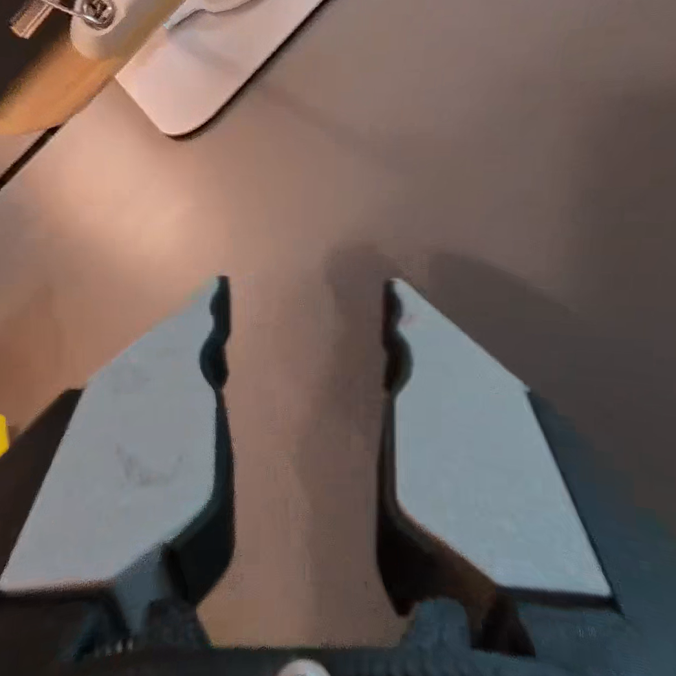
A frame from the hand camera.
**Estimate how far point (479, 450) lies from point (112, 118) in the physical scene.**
352 millimeters

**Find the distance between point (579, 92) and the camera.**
192 millimeters

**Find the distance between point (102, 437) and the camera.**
81 millimeters

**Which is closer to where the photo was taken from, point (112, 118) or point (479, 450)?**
point (479, 450)

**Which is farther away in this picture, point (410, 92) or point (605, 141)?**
point (410, 92)

